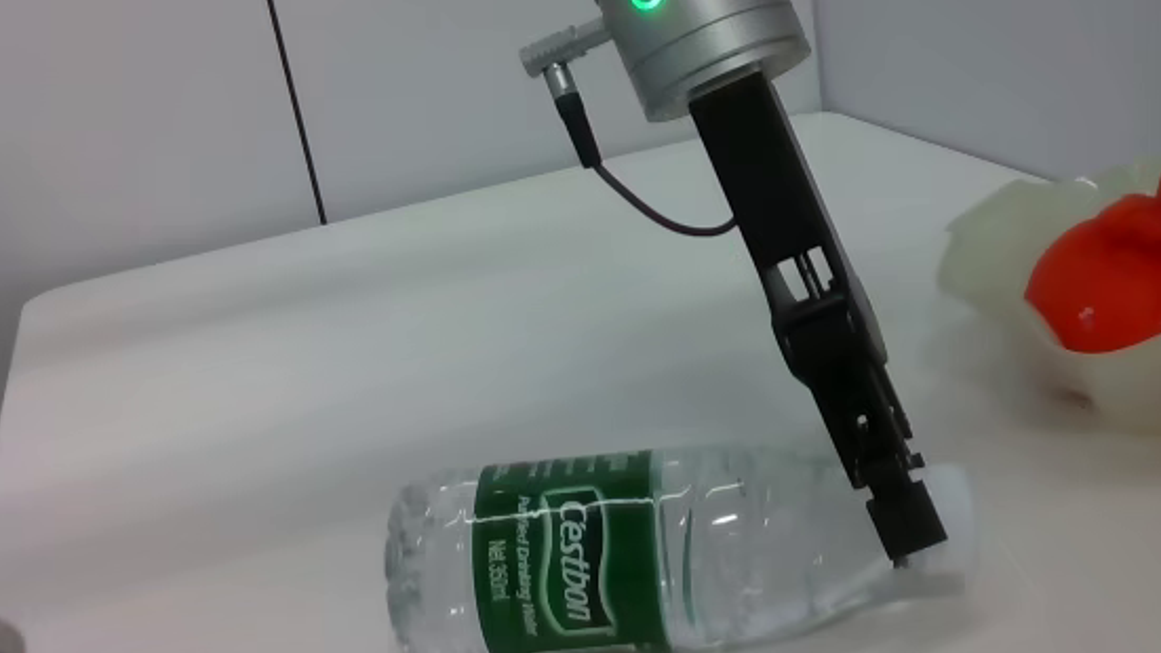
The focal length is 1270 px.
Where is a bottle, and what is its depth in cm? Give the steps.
Position in the image: (668, 548)
Edge pixels: (388, 577), (973, 522)
Span in the image = √((973 − 388)² + (577 − 522)²) = 588 px
True span ≈ 18.6 cm
Distance = focal length × true span / span in the image = 1270 × 18.6 / 588 = 40.2 cm
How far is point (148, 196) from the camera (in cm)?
87.9
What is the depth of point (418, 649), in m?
0.411
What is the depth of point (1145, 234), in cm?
51.0
